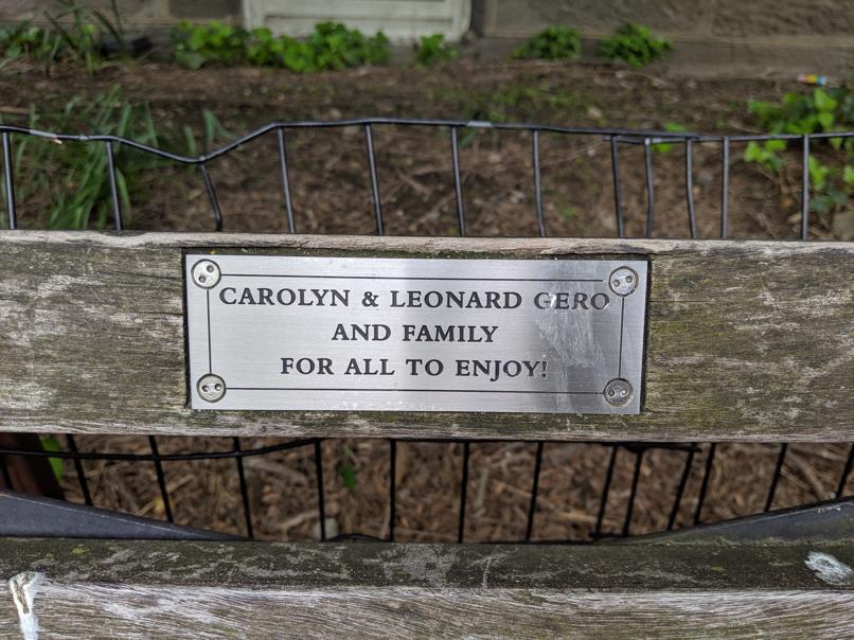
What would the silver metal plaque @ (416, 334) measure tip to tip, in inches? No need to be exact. 6in
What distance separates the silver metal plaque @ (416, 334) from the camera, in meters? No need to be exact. 0.38m
